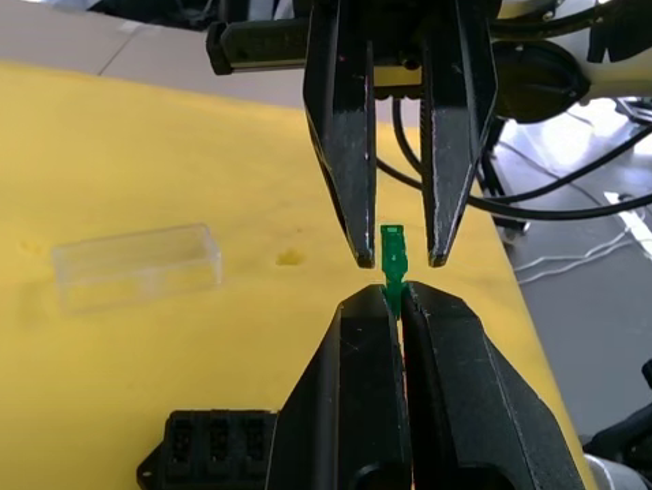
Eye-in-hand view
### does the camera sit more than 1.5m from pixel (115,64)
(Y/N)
N.

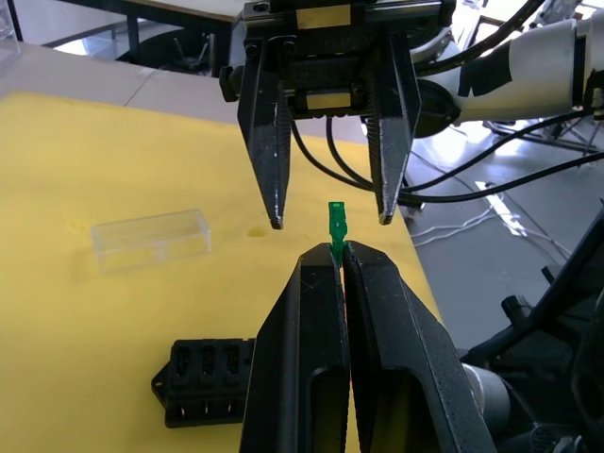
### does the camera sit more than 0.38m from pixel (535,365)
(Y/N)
Y.

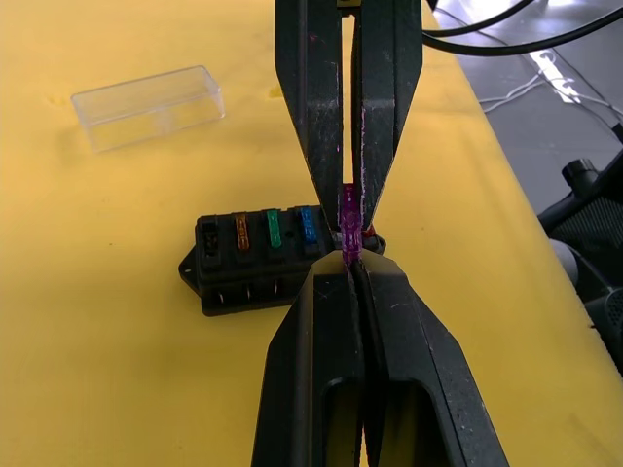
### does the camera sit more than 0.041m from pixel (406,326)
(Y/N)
Y.

